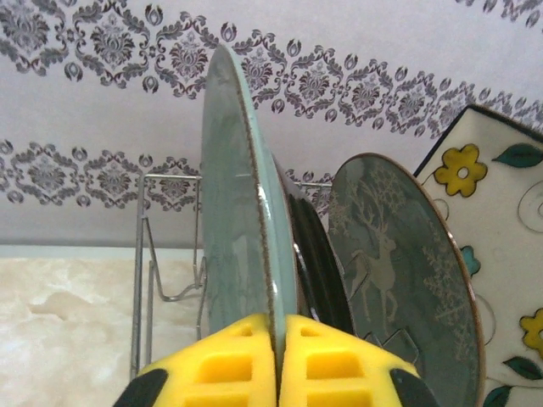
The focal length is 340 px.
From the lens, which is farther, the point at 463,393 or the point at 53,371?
the point at 53,371

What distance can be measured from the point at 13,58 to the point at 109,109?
0.07 metres

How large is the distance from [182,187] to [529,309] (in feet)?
1.07

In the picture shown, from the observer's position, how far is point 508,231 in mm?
266

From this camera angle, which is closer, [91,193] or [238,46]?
[238,46]

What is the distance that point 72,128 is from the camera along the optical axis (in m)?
0.30

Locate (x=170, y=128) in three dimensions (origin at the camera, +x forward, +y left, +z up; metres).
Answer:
(0.319, 0.096, 0.075)

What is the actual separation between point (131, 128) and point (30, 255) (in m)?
0.17

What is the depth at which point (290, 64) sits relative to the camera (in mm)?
307

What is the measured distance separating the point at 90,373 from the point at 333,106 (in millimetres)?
325

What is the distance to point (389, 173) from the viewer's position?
228 millimetres

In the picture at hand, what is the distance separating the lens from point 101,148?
31.5 cm

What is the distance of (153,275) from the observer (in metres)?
0.34

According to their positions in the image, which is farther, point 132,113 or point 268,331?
point 132,113

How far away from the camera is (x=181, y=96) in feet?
0.99

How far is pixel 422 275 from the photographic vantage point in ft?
0.75

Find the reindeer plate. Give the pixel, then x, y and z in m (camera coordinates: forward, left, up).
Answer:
[390, 264], at (0.274, -0.098, -0.047)

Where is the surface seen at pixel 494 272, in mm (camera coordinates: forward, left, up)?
(272, -183, -54)
